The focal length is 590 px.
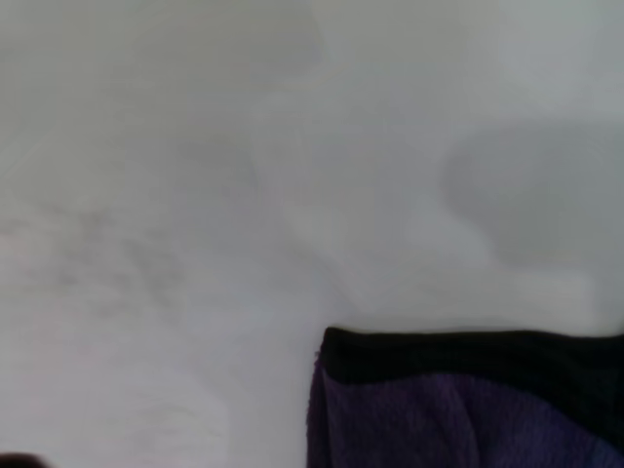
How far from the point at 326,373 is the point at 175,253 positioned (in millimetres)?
75

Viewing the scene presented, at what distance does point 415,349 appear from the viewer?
0.787 feet

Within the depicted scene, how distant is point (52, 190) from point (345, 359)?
12.7 cm

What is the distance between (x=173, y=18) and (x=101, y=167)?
6.2 cm

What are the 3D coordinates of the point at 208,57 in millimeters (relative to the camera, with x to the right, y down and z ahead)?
(-42, -68, 225)

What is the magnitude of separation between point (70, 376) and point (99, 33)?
127mm

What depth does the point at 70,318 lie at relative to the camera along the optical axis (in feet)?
0.71

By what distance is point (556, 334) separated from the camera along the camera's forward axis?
0.792ft

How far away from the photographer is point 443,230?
0.764ft

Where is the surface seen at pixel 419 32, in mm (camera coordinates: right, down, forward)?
(39, -79, 232)

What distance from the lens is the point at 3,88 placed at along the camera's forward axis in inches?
8.44

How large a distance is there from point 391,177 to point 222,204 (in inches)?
2.61

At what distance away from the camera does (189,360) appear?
225 millimetres

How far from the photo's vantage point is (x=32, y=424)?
0.22m

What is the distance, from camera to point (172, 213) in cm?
22.0

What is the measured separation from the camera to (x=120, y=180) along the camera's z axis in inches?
8.62

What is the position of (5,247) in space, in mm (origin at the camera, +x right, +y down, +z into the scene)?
(-112, 4, 213)

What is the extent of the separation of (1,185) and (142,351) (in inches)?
3.08
